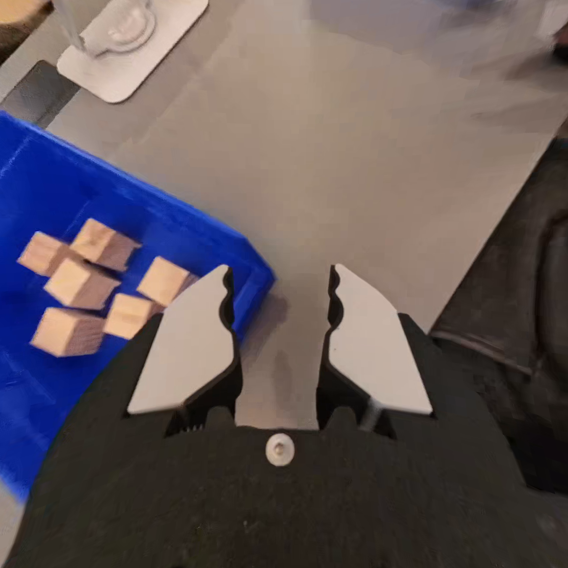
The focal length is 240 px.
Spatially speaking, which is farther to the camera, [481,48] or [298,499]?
[481,48]

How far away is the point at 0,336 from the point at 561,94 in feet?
2.104

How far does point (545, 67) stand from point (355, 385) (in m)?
0.423

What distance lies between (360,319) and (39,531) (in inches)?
3.56

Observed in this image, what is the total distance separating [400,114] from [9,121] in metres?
0.400

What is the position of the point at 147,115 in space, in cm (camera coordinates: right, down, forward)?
(-19.0, -23.5, 33.2)

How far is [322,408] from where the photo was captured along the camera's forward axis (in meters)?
0.223

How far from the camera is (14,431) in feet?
0.576

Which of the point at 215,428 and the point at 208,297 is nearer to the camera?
the point at 215,428

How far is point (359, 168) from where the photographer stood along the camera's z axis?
268 mm

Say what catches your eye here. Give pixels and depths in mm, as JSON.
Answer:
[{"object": "bin", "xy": [215, 227], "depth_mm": 169}]

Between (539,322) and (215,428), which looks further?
(539,322)

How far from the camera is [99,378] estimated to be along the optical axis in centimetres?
6.7

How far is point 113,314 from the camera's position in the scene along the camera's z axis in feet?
0.752

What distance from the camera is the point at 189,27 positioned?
0.351 metres

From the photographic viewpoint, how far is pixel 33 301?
0.963ft

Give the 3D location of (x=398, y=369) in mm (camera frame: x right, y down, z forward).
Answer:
(34, 25, 70)

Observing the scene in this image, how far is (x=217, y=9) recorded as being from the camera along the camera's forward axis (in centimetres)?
35.5
